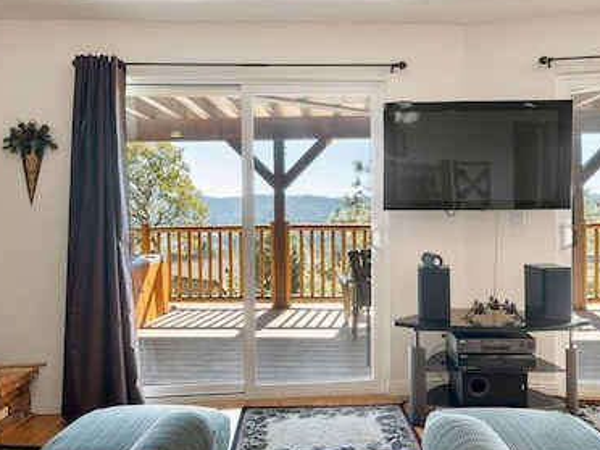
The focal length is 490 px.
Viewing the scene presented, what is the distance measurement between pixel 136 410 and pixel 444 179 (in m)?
2.01

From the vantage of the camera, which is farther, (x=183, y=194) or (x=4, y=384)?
(x=183, y=194)

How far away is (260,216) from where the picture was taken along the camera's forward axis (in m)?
3.11

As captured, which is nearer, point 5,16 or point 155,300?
point 5,16

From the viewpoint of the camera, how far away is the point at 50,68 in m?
2.94

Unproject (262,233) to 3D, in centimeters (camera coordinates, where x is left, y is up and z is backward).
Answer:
(24, -5, -316)

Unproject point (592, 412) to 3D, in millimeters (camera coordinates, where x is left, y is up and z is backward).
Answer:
(-1677, -1068, -2770)

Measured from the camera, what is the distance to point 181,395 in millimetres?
3099

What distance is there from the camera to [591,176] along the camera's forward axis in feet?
10.1

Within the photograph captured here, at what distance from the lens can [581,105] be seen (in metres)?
3.02

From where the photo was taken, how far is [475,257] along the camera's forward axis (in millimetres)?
3070

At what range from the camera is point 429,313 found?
272cm

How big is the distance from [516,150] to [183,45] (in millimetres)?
2076

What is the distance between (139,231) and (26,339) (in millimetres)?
911

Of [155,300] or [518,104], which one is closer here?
[518,104]

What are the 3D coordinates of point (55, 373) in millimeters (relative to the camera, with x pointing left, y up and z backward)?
(1468, -893, -3010)

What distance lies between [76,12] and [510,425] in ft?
9.82

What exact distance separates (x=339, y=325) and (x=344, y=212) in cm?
78

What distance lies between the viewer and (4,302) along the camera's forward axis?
300cm

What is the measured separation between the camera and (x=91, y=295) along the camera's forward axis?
2.82m

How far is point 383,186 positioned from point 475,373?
1.19m
